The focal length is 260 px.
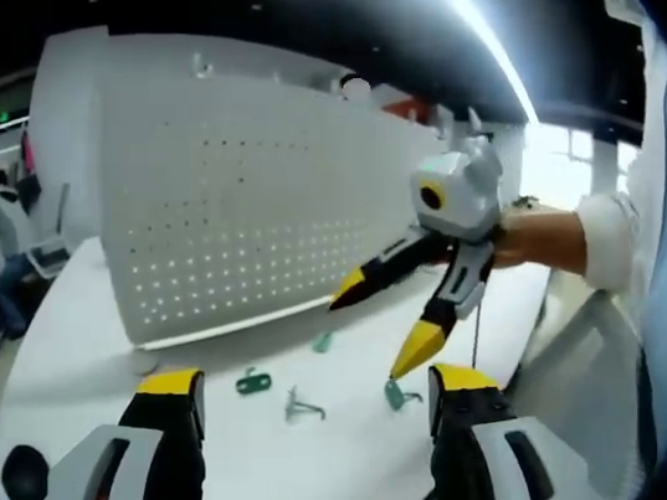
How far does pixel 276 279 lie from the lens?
1.364 feet

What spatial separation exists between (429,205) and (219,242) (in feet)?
0.880

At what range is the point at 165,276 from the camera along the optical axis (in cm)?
29.5

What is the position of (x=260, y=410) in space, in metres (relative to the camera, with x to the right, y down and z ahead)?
(-0.078, 0.178, 0.246)

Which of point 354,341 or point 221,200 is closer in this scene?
point 221,200

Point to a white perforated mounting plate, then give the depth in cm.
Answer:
[247,217], 35.4 cm

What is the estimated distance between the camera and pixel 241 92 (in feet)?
0.952

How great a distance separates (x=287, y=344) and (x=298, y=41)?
3.219 metres

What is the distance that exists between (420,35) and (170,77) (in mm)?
3114

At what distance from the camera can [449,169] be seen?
186 millimetres

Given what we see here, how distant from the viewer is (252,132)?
320mm

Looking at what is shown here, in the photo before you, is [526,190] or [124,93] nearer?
[124,93]

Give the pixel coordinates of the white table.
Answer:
(87,354)

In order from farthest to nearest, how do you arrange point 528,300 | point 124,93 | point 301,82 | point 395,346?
point 301,82 → point 528,300 → point 395,346 → point 124,93

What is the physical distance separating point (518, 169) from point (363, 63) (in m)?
3.703

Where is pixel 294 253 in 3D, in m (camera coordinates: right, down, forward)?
(-0.062, 0.006, 0.426)

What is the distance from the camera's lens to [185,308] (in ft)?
1.064

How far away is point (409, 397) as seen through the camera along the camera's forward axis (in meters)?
0.279

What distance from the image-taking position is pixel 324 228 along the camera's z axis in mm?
453
